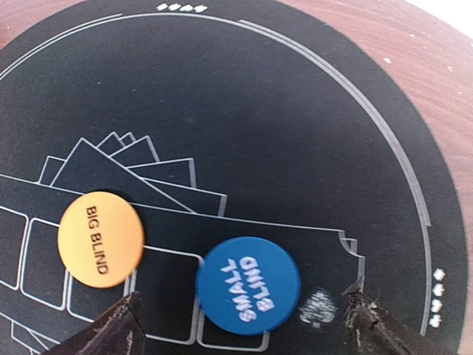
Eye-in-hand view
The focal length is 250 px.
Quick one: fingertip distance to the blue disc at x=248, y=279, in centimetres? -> 2.0 cm
